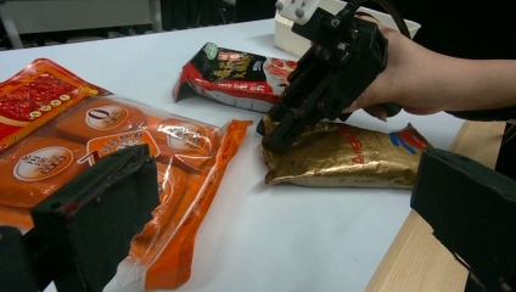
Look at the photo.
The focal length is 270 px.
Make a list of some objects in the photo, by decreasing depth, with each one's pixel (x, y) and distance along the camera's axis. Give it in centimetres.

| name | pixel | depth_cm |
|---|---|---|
| red food package | [246, 80] | 33.9 |
| red food package | [31, 99] | 25.9 |
| gold foil package | [329, 153] | 23.8 |
| orange snack package | [77, 123] | 22.8 |

